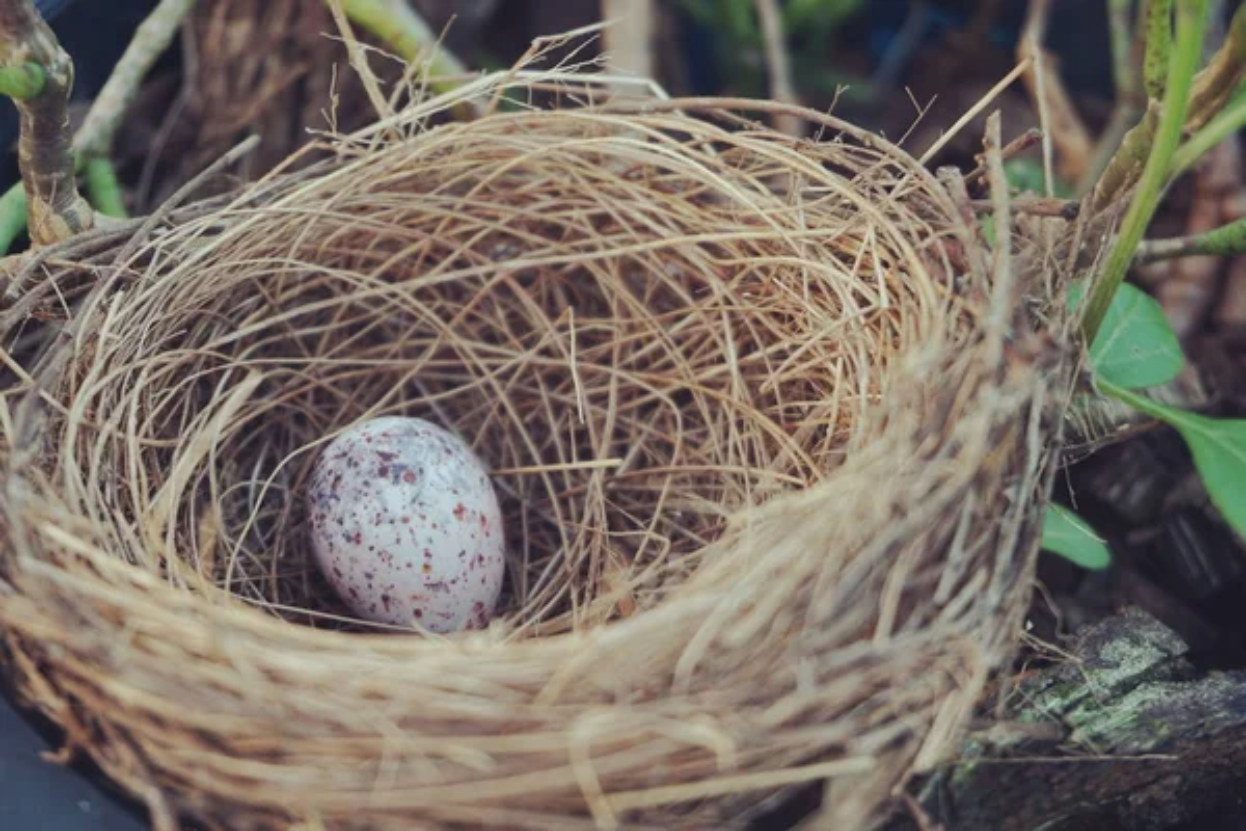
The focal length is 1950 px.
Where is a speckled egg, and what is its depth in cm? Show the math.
Position in the image: (408, 526)
Edge pixels: (345, 431), (474, 628)
Apparent span = sqrt((474 - 345)^2 + (628 - 431)^2) = 235 px
True span ≈ 2.2 cm
Distance = focal length * true span / apparent span = 1950 * 2.2 / 235 = 18.3 cm
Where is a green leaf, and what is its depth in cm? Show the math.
Position in the image: (1134, 341)
Edge pixels: (1082, 285), (1161, 383)
Apparent span = sqrt((1161 - 1082)^2 + (383 - 285)^2) = 126 px
True span ≈ 1.2 cm
Distance = focal length * true span / apparent span = 1950 * 1.2 / 126 = 18.6 cm
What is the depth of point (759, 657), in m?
0.156
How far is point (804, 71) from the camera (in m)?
0.270
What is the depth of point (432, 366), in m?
0.210
